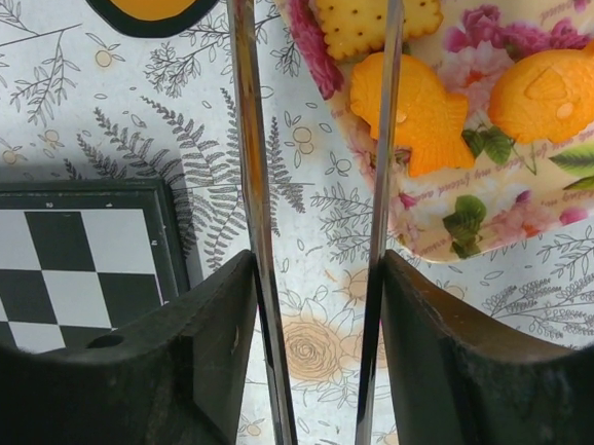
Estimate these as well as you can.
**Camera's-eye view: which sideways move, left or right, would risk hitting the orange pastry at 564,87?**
Right

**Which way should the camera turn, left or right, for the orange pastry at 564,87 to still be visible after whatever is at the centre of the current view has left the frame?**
Right

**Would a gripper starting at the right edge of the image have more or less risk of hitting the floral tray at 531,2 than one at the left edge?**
More

